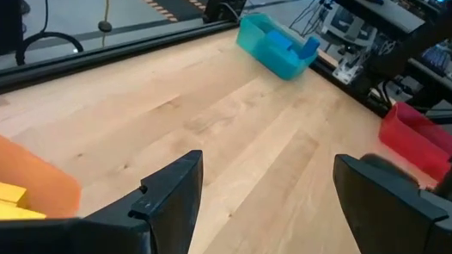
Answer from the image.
The distance separating the orange tray seen at (15, 168) from the fingertips is 0.261 metres.
